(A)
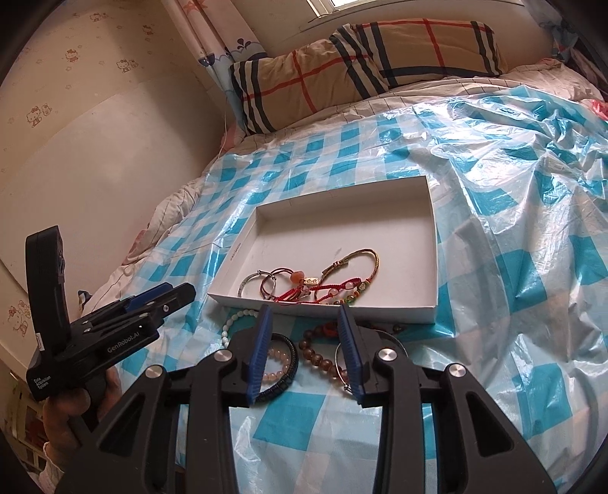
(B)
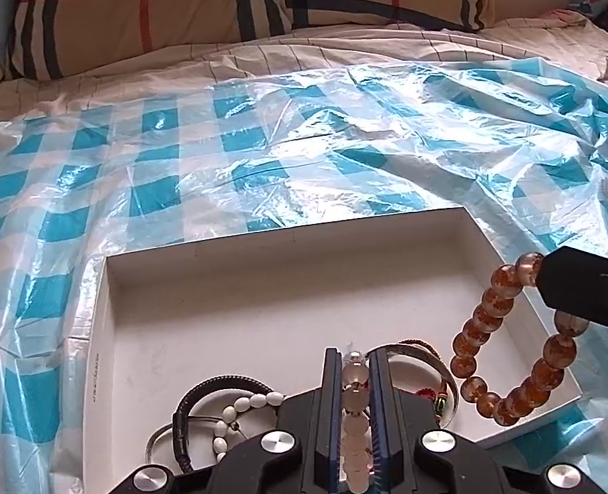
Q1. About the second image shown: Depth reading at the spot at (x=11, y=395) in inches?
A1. 8.8

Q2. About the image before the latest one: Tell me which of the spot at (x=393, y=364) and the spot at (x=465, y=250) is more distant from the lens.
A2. spot at (x=465, y=250)

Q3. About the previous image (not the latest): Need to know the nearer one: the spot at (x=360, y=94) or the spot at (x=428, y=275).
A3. spot at (x=428, y=275)

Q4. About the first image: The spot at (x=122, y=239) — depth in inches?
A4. 27.5

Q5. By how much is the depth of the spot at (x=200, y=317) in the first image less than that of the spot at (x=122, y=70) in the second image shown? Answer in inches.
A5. 15.5

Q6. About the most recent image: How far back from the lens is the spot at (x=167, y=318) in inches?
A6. 11.2

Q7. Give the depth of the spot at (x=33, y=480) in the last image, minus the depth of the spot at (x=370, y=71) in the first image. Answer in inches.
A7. -18.5

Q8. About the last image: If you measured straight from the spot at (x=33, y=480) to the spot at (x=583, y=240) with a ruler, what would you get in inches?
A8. 18.0

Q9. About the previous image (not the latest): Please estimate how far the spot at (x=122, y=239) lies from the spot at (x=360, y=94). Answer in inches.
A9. 41.7

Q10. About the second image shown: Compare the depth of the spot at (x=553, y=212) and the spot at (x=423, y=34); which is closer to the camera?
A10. spot at (x=553, y=212)

